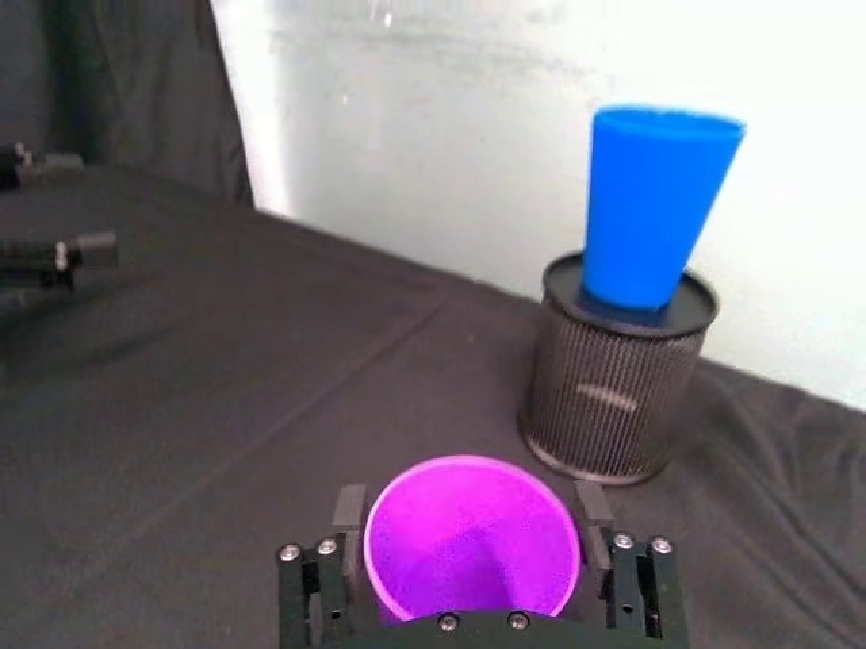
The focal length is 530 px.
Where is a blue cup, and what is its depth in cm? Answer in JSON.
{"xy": [659, 161], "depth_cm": 21.0}
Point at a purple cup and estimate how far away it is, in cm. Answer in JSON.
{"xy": [467, 533], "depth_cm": 16.0}
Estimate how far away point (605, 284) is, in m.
0.255
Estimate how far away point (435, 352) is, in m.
0.384
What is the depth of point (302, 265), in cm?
49.3
